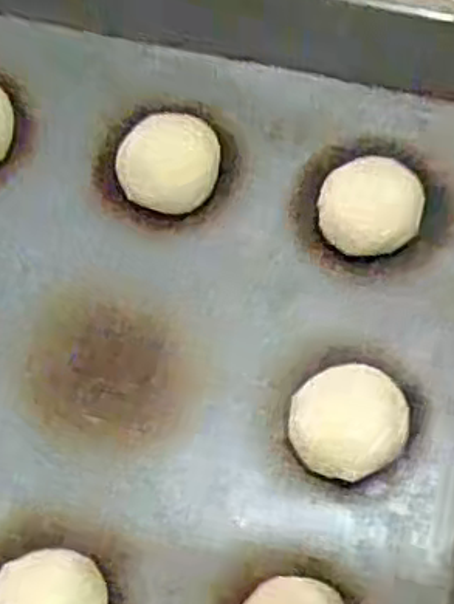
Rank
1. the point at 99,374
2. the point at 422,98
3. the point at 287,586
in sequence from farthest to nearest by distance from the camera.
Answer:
the point at 422,98
the point at 99,374
the point at 287,586

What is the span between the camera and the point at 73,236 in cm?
52.3

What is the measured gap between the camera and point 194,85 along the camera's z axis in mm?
547

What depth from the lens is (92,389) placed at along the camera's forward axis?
0.486m

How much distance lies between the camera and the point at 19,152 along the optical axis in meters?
0.544

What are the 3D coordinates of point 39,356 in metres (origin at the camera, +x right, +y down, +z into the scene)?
(-0.098, 0.029, 0.498)

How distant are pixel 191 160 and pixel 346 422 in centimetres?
16.5

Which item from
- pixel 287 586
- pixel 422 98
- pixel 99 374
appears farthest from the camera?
pixel 422 98

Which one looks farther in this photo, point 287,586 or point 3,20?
point 3,20

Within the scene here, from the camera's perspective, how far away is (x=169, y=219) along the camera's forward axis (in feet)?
1.723

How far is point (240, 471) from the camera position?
1.545ft

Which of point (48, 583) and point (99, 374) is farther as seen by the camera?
point (99, 374)

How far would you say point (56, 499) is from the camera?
46.6 centimetres

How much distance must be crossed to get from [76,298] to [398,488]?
0.197m

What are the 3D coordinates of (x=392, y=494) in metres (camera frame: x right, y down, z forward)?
(0.084, 0.098, 0.465)

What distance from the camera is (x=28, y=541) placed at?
462 millimetres

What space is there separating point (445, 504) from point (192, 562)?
0.130 meters

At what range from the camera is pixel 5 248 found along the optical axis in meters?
0.521

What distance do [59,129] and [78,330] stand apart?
0.405 feet

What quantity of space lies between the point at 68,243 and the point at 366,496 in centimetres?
21.0

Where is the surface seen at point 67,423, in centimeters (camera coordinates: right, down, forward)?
(-8.1, 6.2, 48.1)

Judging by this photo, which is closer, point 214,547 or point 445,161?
point 214,547

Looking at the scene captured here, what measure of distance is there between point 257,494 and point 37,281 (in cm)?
16.5
